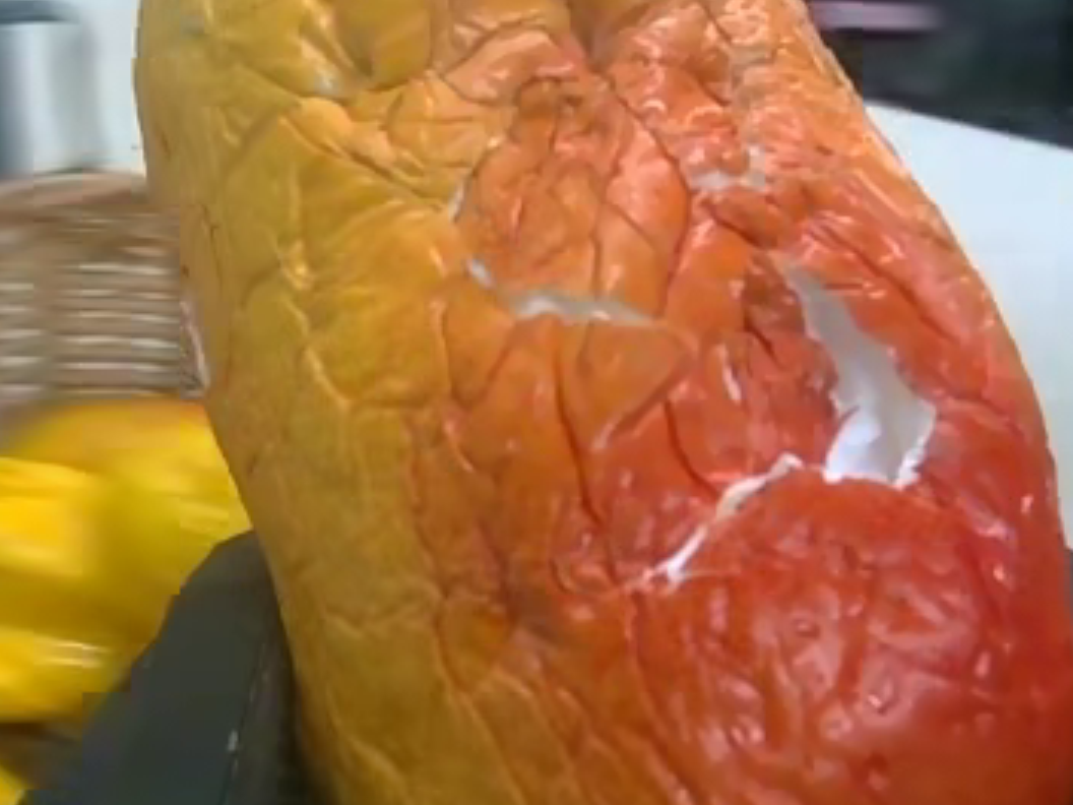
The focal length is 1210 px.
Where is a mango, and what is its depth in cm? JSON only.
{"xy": [595, 419], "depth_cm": 6.2}
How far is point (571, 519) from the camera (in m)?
0.061
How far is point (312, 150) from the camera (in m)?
0.074
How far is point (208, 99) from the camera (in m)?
0.080
